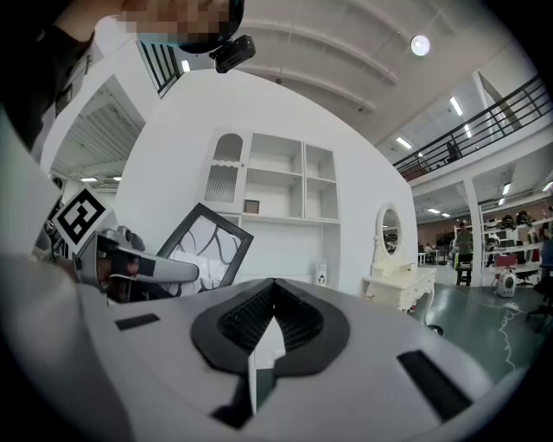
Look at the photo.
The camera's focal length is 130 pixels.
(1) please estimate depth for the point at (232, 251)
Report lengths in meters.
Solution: 0.20 meters.
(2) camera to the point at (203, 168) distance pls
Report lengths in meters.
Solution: 0.74 meters.
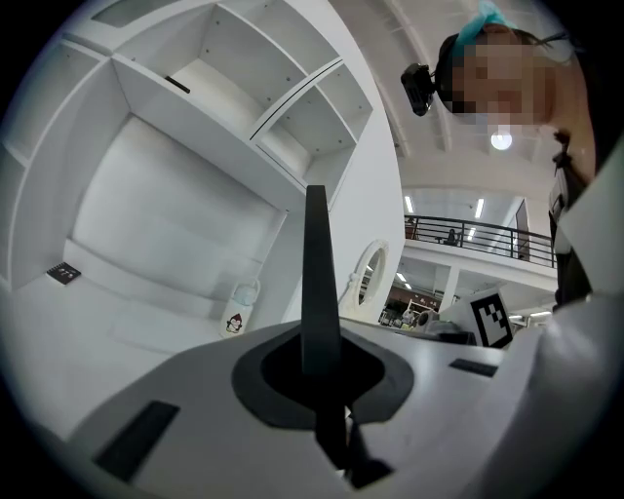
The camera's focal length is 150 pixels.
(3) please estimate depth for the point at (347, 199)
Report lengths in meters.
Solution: 0.87 meters.
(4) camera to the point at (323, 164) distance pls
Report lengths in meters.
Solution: 0.55 meters.
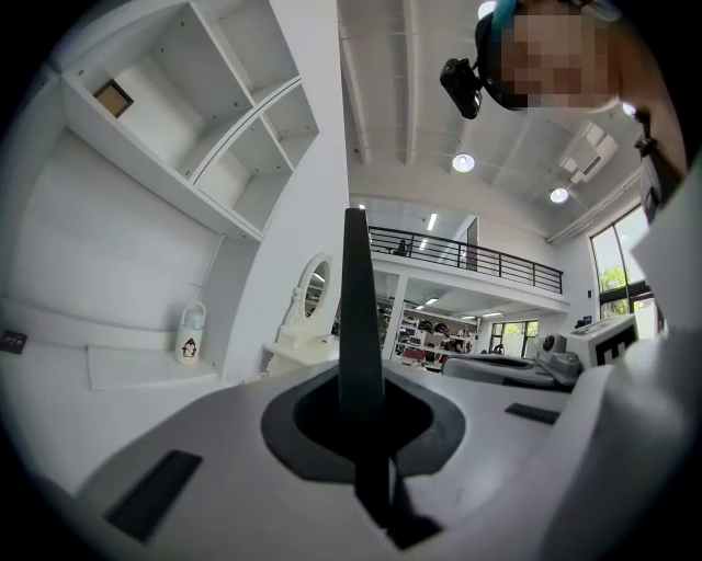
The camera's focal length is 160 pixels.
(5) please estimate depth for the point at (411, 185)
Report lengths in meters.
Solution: 4.48 meters.
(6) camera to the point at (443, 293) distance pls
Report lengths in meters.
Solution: 4.71 meters.
